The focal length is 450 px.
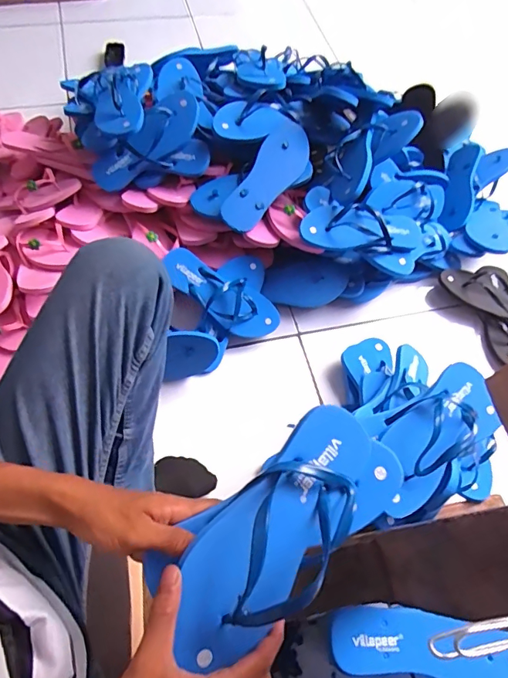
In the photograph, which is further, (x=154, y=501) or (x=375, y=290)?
(x=375, y=290)

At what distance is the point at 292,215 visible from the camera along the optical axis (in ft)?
2.800

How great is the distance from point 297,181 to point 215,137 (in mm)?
174

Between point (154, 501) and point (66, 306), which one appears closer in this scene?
point (154, 501)

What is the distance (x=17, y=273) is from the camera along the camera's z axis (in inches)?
31.48

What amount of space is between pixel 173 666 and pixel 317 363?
0.647 metres

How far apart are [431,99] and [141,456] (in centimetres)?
94.4

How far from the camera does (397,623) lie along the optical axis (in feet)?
1.846

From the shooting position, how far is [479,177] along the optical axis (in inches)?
40.31

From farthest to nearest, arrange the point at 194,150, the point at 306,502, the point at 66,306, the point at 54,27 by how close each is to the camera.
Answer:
the point at 54,27 → the point at 194,150 → the point at 66,306 → the point at 306,502

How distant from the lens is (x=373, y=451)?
42.1 centimetres

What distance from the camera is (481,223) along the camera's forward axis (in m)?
0.982

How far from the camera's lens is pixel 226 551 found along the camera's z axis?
0.366 m

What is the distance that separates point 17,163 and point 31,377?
679 mm

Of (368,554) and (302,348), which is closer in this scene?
(368,554)

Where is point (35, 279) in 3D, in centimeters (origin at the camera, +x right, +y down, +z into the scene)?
(-38.4, -10.5, 78.9)

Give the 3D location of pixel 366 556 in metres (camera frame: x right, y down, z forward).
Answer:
(0.121, 0.235, 0.483)

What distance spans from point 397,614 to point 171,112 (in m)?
0.873

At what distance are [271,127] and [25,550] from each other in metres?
0.778

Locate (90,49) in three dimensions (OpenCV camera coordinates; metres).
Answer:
(-0.491, -0.870, 1.347)

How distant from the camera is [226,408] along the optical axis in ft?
2.961

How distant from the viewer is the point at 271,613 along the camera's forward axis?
1.090 feet

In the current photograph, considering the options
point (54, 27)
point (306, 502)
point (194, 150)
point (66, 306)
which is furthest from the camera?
point (54, 27)
